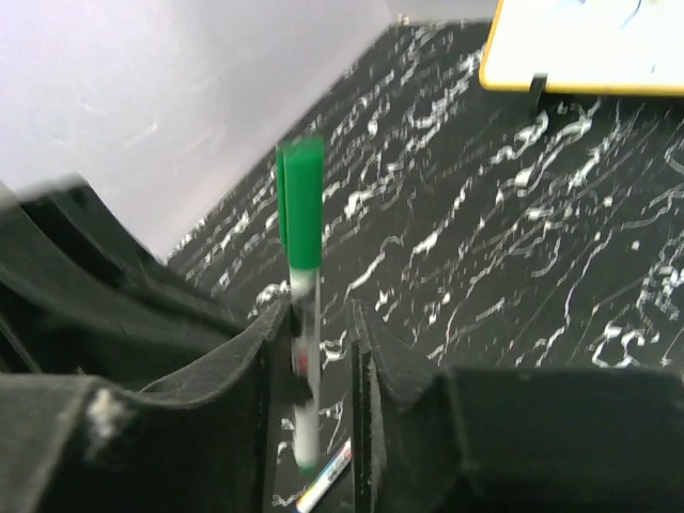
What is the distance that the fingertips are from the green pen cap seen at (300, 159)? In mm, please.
54 millimeters
